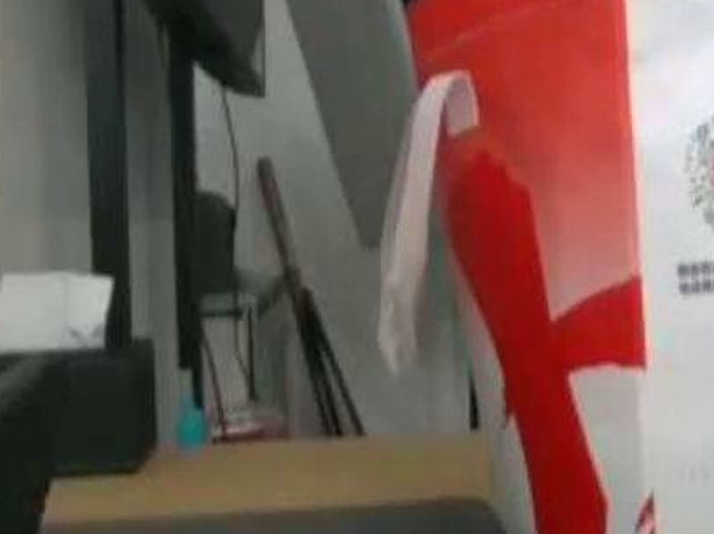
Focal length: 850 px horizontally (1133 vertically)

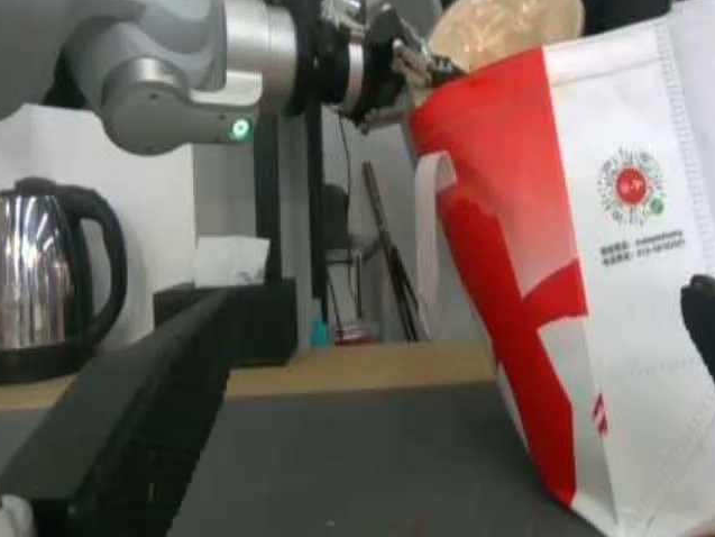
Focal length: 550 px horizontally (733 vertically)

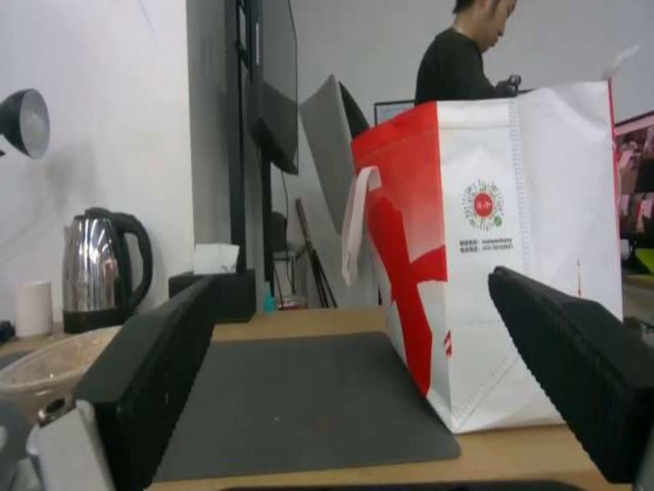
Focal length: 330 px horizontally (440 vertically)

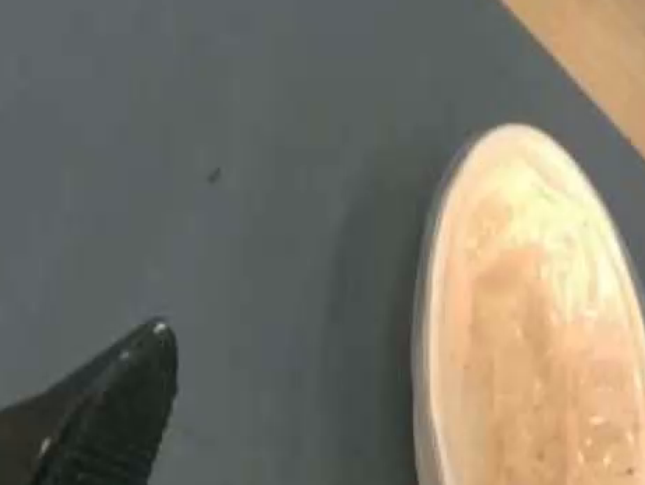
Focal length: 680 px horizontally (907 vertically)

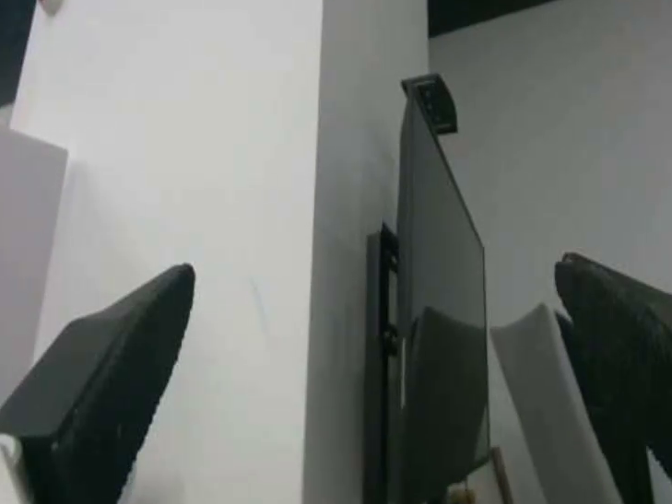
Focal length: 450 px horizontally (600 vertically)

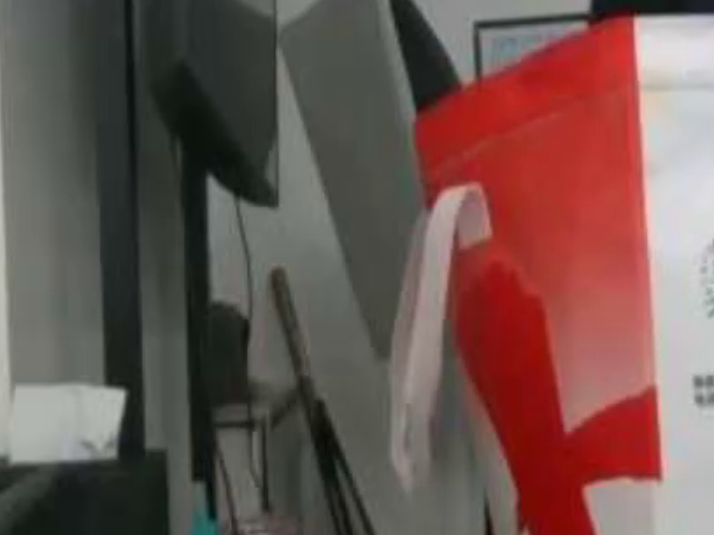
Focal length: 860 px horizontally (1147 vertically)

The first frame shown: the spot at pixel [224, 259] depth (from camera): 6.9 ft
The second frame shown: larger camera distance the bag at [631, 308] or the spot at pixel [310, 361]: the spot at pixel [310, 361]
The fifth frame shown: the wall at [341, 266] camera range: 3.2 ft
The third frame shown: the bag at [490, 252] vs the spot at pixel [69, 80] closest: the bag at [490, 252]
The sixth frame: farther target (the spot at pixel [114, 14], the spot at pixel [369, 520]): the spot at pixel [369, 520]
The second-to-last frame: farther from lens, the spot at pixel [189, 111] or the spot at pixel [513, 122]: the spot at pixel [513, 122]
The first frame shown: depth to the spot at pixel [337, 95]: 6.5 ft
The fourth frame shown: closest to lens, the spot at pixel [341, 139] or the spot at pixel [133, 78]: the spot at pixel [133, 78]
